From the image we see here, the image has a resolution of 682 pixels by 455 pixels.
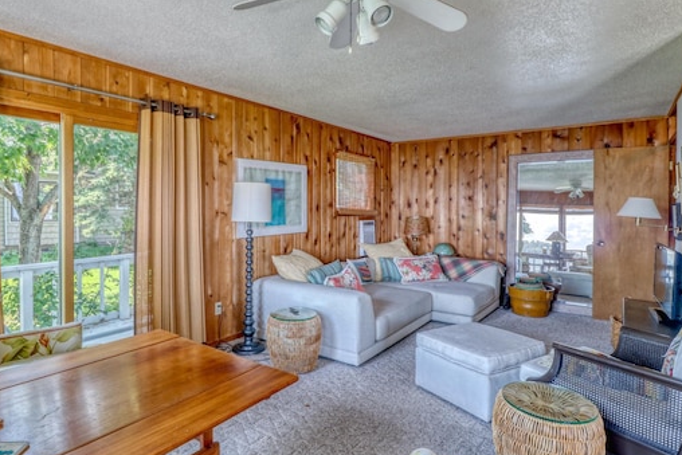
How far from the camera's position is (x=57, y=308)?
2.67 meters

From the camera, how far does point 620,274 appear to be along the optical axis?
498cm

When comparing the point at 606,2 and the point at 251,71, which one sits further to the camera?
the point at 251,71

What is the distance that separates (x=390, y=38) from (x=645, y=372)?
213cm

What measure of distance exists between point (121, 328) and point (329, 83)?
8.71 ft

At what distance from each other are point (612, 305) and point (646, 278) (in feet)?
1.54

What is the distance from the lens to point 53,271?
2645 mm

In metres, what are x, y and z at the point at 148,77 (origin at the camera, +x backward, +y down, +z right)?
(-3.03, -1.20, -1.55)

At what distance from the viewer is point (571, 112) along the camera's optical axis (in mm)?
4388

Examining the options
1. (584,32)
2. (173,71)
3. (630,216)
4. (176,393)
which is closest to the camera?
(176,393)

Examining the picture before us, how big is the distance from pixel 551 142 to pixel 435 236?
1.97 m

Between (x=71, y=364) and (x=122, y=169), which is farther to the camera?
(x=122, y=169)

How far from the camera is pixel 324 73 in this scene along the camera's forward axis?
3059 mm

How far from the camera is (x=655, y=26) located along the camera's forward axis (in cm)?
234

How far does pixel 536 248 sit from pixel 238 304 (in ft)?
13.1

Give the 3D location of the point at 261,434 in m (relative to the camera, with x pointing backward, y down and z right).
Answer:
(-2.31, 1.20, -0.47)

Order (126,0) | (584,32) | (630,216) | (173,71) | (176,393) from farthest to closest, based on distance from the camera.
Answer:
(630,216) > (173,71) > (584,32) > (126,0) > (176,393)

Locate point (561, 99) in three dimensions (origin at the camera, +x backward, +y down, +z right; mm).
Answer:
(-3893, -1215, 2077)

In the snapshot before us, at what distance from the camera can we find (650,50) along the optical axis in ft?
8.84

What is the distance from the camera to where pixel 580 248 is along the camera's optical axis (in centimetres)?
527

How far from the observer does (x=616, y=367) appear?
1895 millimetres

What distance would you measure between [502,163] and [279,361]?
4119mm

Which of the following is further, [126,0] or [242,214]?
[242,214]
